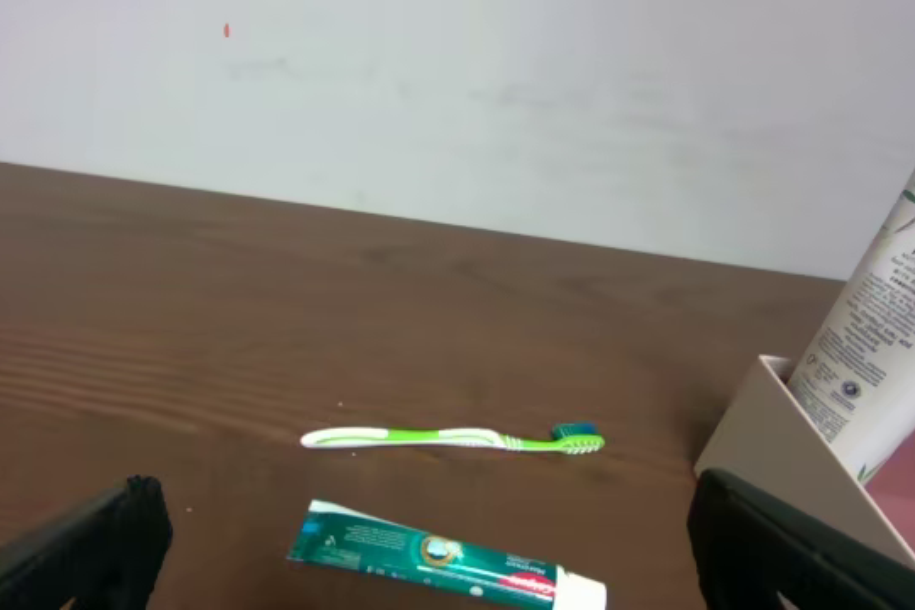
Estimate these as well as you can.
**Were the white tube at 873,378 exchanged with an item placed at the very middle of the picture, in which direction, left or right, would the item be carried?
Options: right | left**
right

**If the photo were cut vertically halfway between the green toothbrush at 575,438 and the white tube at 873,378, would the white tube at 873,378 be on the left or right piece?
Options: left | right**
right

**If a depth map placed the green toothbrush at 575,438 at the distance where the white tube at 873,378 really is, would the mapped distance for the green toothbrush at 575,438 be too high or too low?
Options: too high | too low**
too low

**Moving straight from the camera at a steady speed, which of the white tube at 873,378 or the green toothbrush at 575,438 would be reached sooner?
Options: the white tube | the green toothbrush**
the white tube

